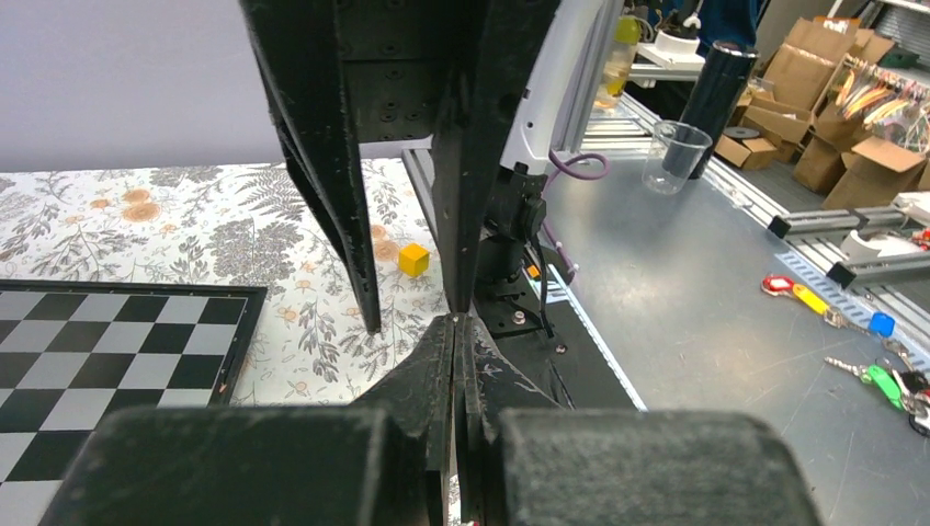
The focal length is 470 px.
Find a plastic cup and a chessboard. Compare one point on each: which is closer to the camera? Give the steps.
Plastic cup: at (679, 145), depth ≈ 69.2 cm
Chessboard: at (114, 345), depth ≈ 39.7 cm
Compare the depths: 39.7 < 69.2
Closer: chessboard
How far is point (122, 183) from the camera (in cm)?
61.0
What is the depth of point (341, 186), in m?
0.14
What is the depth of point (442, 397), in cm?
8.3
